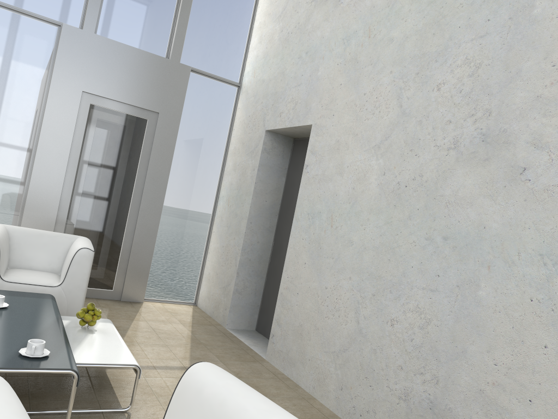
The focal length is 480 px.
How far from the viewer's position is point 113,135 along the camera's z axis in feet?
16.8

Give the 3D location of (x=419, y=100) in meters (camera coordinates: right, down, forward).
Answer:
(0.92, -0.71, 3.15)

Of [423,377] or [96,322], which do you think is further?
[96,322]

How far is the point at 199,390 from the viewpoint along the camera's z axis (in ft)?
5.08

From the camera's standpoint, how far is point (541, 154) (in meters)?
2.36

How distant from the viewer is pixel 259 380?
367cm

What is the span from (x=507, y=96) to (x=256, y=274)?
10.5 ft

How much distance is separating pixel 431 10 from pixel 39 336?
3091 mm

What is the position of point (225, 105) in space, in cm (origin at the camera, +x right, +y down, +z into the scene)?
(-64, -125, 579)

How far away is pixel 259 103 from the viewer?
5.29m

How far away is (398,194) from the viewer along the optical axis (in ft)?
10.4

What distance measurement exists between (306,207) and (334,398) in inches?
60.4

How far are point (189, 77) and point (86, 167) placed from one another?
1.50m

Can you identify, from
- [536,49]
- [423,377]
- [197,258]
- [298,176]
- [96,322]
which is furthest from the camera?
[197,258]

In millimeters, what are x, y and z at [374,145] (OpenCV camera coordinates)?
(686, -459, 3467)

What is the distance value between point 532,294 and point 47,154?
4.42 metres

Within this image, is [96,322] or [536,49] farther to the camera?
[96,322]

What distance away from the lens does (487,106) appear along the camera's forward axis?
8.82 feet

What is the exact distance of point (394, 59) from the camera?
11.3ft

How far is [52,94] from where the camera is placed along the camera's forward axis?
4.79m

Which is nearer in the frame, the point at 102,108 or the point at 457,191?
the point at 457,191

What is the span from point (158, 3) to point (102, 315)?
11.0ft

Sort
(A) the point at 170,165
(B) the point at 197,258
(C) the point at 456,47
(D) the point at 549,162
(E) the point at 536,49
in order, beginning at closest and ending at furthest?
(D) the point at 549,162 < (E) the point at 536,49 < (C) the point at 456,47 < (A) the point at 170,165 < (B) the point at 197,258
